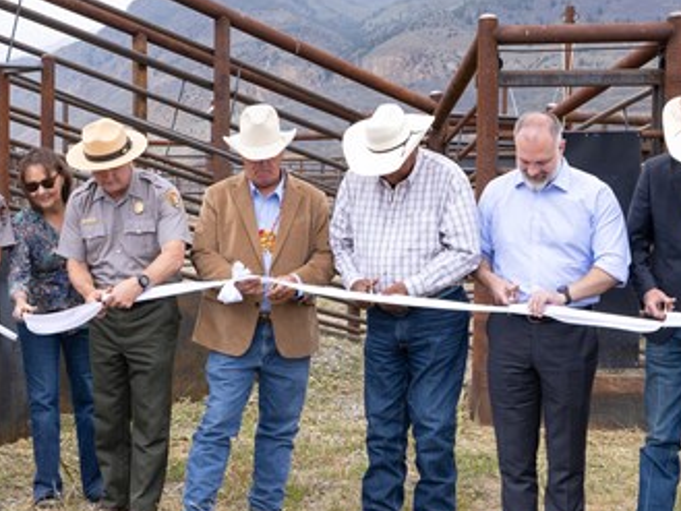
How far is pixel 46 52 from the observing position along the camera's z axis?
6.70 meters

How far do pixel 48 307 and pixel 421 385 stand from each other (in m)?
1.82

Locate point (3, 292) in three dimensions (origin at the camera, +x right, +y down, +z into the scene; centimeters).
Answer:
(-186, 21, 681)

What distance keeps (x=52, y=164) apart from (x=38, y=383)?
105 centimetres

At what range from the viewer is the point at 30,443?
7028 millimetres

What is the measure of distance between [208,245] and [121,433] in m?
0.91

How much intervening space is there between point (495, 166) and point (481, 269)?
2508 millimetres

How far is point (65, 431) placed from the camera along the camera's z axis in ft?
23.7

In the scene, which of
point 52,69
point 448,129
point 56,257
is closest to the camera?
point 56,257

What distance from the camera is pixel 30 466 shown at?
21.4 feet

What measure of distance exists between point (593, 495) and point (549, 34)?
8.73ft

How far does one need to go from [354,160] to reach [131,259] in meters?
1.03

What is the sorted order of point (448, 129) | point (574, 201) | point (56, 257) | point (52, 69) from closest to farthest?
point (574, 201), point (56, 257), point (52, 69), point (448, 129)

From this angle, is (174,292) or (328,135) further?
(328,135)

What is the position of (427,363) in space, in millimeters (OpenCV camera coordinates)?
(344, 427, 4972)

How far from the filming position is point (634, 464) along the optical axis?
6571mm

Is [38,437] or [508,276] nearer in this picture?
[508,276]

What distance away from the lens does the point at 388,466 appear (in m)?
5.16

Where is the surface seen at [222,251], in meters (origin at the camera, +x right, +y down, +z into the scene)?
(-0.49, -0.02, 5.21)

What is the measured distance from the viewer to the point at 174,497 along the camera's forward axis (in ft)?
19.2

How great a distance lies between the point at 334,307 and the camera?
38.1ft

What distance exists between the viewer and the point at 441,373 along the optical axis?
4994 millimetres

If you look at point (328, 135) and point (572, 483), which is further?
point (328, 135)
